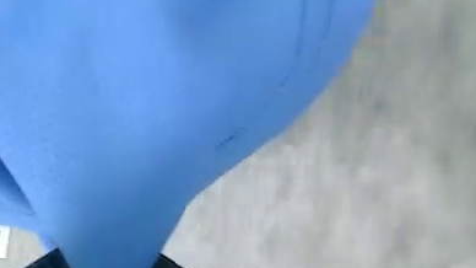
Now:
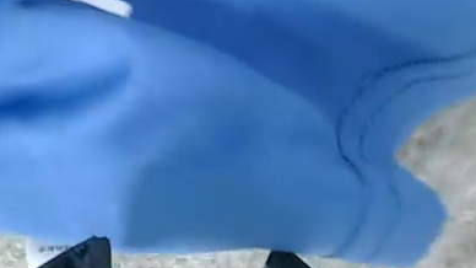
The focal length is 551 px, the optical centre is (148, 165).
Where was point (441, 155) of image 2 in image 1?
[379, 154]
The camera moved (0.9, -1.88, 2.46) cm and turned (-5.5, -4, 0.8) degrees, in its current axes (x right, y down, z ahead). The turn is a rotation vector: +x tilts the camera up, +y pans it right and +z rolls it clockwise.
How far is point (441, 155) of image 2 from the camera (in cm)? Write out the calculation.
Match in image 1: (379, 154)
Lens distortion: small
Without the rotation = (379, 154) rotated by (5.5, 4, -0.8) degrees = (427, 96)
Shift in y = 96 - 155 = -59 px
Pixels from centre = 96 - 165 = -69 px
Depth = (focal length × move down - pixels from centre × move ahead) / shift = (551 × (-1.88) - (-69) × 2.46) / (-59) = (-1035.88 - (-169.74)) / (-59) = -866.14 / (-59) = 14.7 cm
